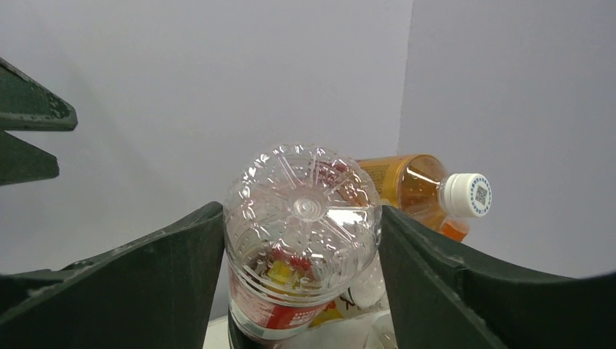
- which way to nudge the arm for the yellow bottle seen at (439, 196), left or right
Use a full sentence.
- The lateral correction needed for the yellow bottle seen at (439, 196) is to the right.
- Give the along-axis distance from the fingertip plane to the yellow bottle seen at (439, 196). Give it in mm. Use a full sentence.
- Projected onto the approach axis, the distance from the fingertips to the yellow bottle seen at (439, 196) comes to 50 millimeters.
